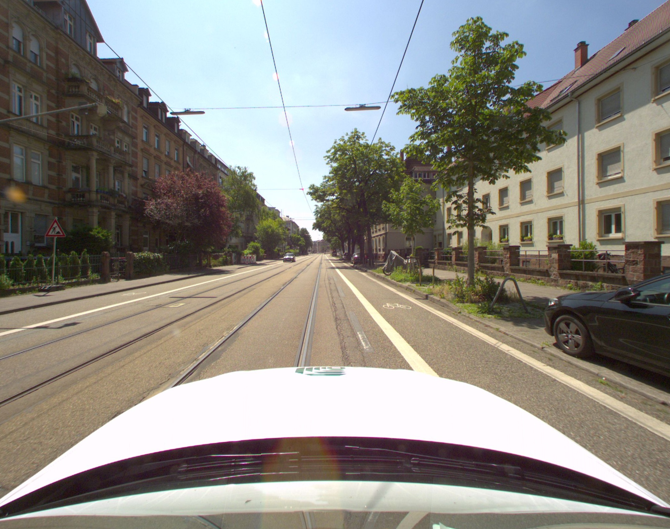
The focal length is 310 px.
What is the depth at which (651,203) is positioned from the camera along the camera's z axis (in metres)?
14.5

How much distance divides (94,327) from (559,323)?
28.0ft

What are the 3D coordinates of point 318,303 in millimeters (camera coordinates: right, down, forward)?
(-538, 1151, 9185)

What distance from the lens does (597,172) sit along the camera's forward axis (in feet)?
56.0

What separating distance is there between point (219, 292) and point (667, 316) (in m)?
11.6

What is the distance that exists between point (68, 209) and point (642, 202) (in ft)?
106

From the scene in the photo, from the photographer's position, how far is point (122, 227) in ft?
83.0

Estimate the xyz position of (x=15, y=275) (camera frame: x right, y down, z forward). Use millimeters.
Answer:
(-12275, 407, 11024)

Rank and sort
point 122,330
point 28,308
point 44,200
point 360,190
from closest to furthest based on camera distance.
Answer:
point 122,330
point 28,308
point 44,200
point 360,190

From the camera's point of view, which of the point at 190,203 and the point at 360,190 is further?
the point at 360,190

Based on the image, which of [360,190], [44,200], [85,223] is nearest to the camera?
[44,200]

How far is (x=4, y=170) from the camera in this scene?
15.5 m

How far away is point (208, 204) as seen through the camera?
25.2 meters

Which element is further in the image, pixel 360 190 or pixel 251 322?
pixel 360 190

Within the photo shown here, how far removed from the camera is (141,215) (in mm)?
23626

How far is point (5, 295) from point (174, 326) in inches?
362

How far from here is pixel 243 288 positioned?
13.2 m

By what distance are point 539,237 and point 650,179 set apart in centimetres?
745

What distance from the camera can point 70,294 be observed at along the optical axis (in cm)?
1132

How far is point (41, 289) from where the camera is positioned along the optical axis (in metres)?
11.4

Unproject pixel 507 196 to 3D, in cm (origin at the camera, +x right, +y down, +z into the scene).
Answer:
(1371, -541, 2527)

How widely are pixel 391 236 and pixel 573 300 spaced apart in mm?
36977

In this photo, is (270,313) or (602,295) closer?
(602,295)
